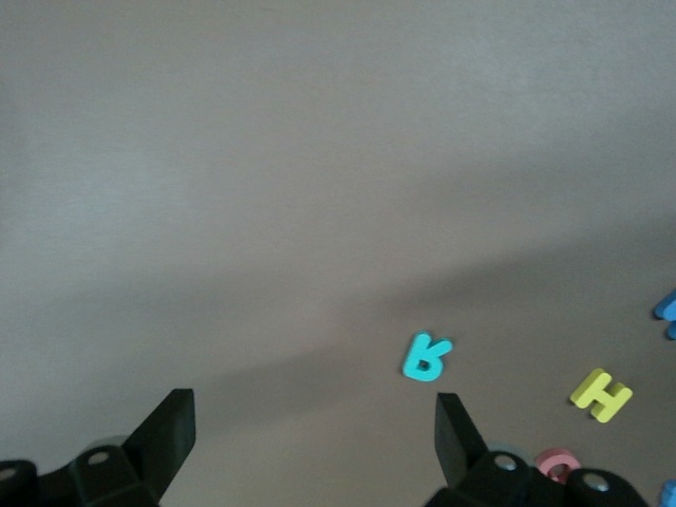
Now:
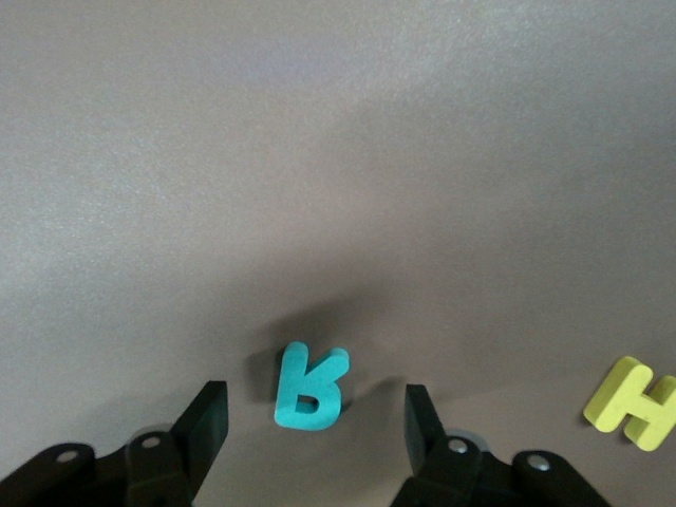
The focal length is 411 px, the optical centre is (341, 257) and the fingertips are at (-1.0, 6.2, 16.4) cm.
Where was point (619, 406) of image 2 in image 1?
[590, 394]
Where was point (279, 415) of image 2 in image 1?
[406, 369]
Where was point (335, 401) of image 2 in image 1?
[439, 366]
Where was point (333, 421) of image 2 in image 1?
[436, 378]
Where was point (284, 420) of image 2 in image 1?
[409, 373]
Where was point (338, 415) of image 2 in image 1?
[439, 374]
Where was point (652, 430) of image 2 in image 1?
[606, 411]
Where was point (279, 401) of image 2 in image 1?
[408, 361]
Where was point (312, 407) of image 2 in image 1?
[425, 368]
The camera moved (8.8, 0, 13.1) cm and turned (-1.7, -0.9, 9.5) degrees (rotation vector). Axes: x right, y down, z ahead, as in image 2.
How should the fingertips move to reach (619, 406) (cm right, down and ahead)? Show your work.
In image 1: (590, 394)
Lens distortion: small
Without the rotation = (590, 394) rotated by (1.7, 0.9, -9.5) degrees = (615, 339)
Disparity in y = 339 - 406 = -67 px
Pixels from centre = 339 - 257 = 82 px
Depth = (focal length * move down - pixels from centre * move ahead) / disparity = (411 * 0 - 82 * 13.1) / (-67) = (0 - 1074.2) / (-67) = -1074.2 / (-67) = 16.0 cm
Right of the camera: about 11.0 cm
Down from the camera: about 5.8 cm
Offset = (right, down, depth) - fingertips = (11.0, 5.8, 16.0) - (-1.0, 6.2, 16.4) = (12.0, -0.4, -0.4) cm
Between the fingers? no
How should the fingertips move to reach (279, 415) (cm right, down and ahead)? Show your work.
In image 1: (406, 369)
Lens distortion: small
Without the rotation = (406, 369) rotated by (1.7, 0.9, -9.5) degrees = (429, 344)
Disparity in x = 429 - 279 = 150 px
Pixels from centre = 429 - 341 = 88 px
Depth = (focal length * move right - pixels from centre * move ahead) / disparity = (411 * 8.8 - 88 * 13.1) / 150 = (3616.8 - 1152.8) / 150 = 2464 / 150 = 16.4 cm
Right of the camera = (x - centre x) * depth / focal length = (279 - 341) * 16.4 / 411 = -2.5 cm
Down from the camera = (y - centre y) * depth / focal length = (415 - 257) * 16.4 / 411 = 6.3 cm
Offset = (right, down, depth) - fingertips = (-2.5, 6.3, 16.4) - (-1.0, 6.2, 16.4) = (-1.5, 0.1, 0.0) cm
Between the fingers? yes
